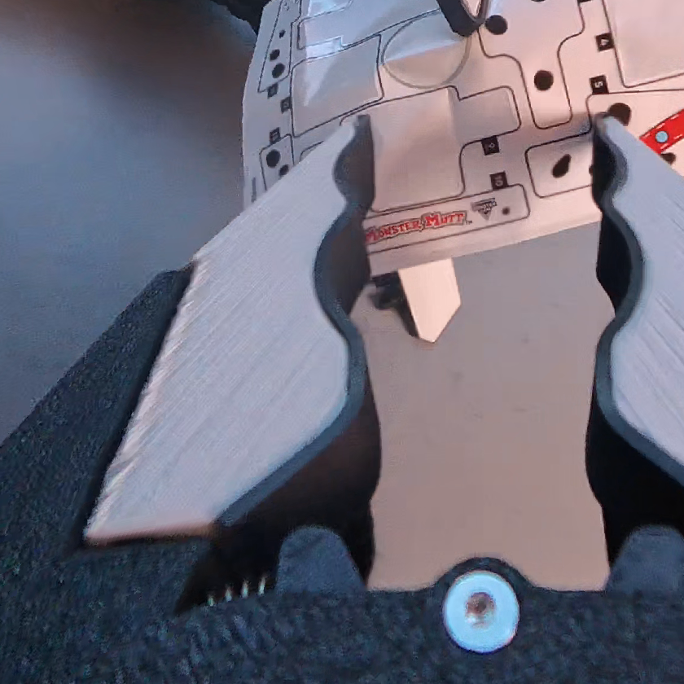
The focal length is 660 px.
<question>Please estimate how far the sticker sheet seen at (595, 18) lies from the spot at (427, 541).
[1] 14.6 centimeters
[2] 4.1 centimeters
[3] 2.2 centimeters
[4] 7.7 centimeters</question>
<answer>[1] 14.6 centimeters</answer>
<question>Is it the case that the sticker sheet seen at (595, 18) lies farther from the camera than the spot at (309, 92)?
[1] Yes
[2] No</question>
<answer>[2] No</answer>
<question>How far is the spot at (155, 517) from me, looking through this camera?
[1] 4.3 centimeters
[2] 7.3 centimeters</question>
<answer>[2] 7.3 centimeters</answer>
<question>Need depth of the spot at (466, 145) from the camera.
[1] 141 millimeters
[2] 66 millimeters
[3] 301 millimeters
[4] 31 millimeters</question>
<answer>[1] 141 millimeters</answer>
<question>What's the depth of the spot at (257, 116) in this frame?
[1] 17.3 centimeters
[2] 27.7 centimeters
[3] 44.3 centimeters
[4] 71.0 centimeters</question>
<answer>[1] 17.3 centimeters</answer>
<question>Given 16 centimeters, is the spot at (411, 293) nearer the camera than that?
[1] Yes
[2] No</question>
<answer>[2] No</answer>
